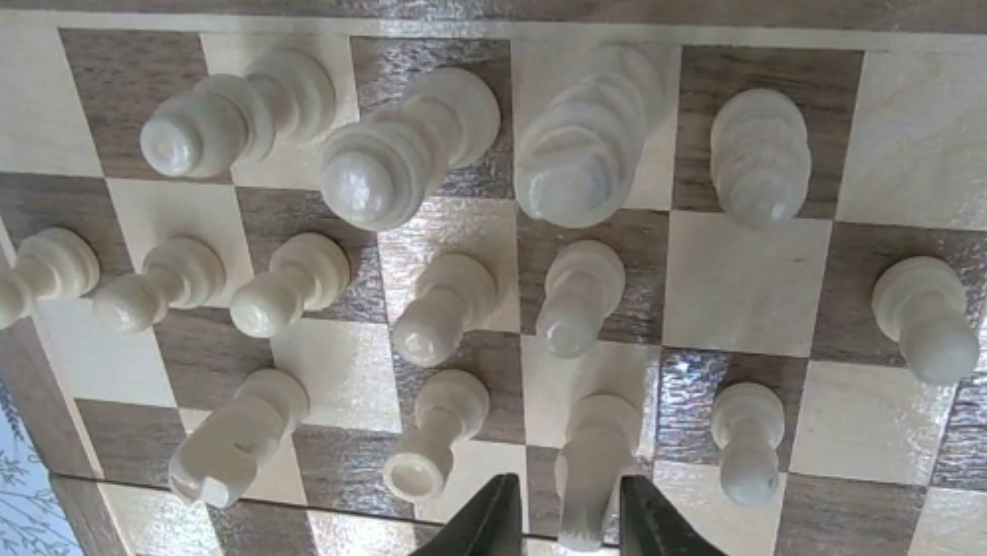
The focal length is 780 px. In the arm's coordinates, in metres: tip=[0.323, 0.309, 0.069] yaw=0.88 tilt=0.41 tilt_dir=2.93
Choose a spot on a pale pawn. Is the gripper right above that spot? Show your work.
Pale pawn: pixel (56, 267)
Where the gripper would land: (566, 492)
Error right in the image ~ -0.118 m
Error up in the image ~ 0.032 m
Image right, in the arm's axes = (cos(yaw), sin(yaw)) = (cos(0.88), sin(0.88)) = (0.637, 0.771)
Image up, in the arm's axes = (-sin(yaw), cos(yaw)) = (-0.771, 0.637)
Move = error right * image right + error up * image up = -0.118 * (0.637, 0.771) + 0.032 * (-0.771, 0.637) = (-0.100, -0.071) m
New position = tip + move = (0.323, 0.309) + (-0.100, -0.071) = (0.223, 0.238) m
Length of the move = sqrt((-0.100)**2 + (-0.071)**2) = 0.123 m
Lined up (within 0.02 m)? 0.123 >= 0.02, so no
